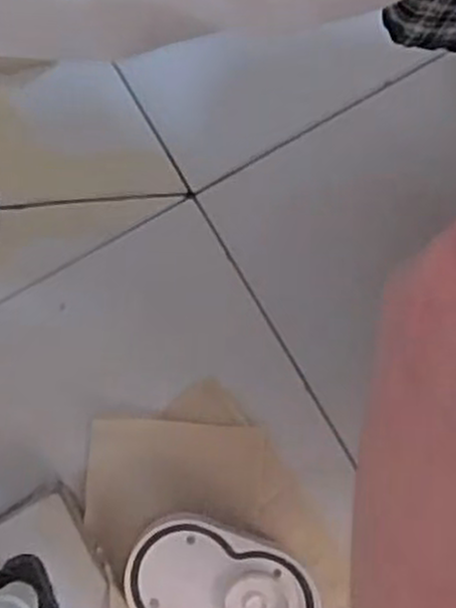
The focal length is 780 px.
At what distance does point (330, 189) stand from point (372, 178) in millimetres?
30

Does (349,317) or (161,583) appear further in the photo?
(349,317)

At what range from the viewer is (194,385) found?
22.16 inches

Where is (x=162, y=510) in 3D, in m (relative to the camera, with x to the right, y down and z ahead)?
(-0.046, 0.142, 0.547)

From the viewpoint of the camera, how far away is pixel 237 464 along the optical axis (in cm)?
55.5

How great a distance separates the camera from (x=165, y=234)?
0.574m

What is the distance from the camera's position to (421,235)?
574 millimetres

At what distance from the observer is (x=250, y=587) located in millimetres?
526

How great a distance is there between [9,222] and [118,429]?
17.1 cm

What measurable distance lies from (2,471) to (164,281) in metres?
0.177

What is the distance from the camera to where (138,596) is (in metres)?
0.516

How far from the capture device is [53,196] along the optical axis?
0.569 meters

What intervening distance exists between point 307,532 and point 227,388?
11.2 cm

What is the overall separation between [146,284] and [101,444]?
0.390 feet

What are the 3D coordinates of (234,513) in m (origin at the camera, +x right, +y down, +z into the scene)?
(0.004, 0.145, 0.554)

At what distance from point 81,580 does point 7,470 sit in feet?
0.304

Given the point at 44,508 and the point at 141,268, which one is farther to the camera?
the point at 141,268

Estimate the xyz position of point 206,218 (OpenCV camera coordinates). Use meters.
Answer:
(-0.017, -0.064, 0.577)

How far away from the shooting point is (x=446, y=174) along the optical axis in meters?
0.564

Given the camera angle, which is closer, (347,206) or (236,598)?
(236,598)

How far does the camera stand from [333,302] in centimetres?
57.9
